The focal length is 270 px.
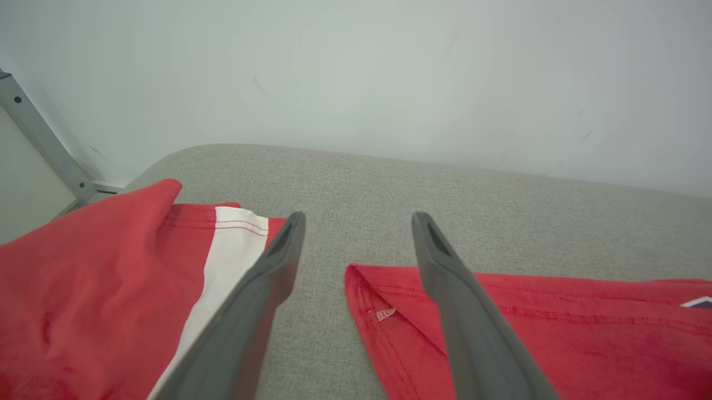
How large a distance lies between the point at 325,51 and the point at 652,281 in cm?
43.8

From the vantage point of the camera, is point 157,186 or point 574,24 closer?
point 157,186

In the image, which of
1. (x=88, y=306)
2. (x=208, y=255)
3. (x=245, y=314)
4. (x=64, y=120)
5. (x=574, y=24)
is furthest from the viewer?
(x=64, y=120)

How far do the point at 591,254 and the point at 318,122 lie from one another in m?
0.41

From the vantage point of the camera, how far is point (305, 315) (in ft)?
0.58

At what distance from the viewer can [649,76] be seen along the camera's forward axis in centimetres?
36.1

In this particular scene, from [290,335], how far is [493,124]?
16.99 inches

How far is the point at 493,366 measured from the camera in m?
0.06

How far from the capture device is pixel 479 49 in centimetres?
37.6

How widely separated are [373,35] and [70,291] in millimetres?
411

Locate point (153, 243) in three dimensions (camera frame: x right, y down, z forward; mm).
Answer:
(-121, 31, 161)

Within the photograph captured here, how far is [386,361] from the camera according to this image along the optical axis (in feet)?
0.51

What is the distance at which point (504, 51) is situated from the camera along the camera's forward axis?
1.221 feet

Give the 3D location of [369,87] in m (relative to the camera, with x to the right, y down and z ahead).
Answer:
(0.025, -0.167, 0.431)

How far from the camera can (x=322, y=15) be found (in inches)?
14.82

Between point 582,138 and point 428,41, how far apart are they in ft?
1.00

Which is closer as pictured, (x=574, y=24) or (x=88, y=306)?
(x=88, y=306)

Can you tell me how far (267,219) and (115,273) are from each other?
0.333ft

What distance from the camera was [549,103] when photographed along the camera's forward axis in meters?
0.41

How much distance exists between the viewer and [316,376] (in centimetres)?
15.2

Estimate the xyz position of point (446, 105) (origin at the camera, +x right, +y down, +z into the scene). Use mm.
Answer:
(149, -138, 431)

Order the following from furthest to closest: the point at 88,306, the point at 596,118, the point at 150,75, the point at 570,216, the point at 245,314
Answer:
the point at 150,75 → the point at 596,118 → the point at 570,216 → the point at 88,306 → the point at 245,314

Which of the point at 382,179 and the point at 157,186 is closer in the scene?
the point at 157,186
